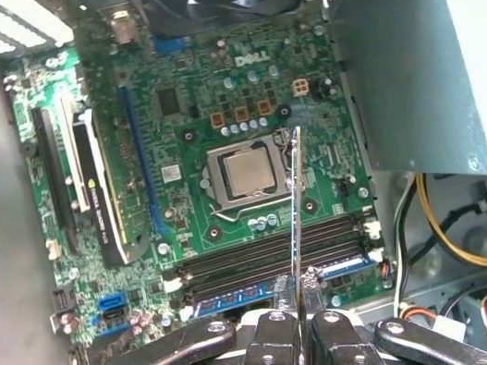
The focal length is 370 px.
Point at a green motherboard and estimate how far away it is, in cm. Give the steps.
Position in the image: (181, 128)
Opposite edges: (32, 185), (353, 122)
Span in pixels = sqrt((353 - 32)^2 + (185 - 122)^2) = 327 px
True span: about 24.6 cm
Depth = focal length * true span / span in pixels = 370 * 24.6 / 327 = 27.8 cm
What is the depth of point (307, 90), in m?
0.278
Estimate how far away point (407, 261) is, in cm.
28.4
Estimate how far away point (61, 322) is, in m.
0.252
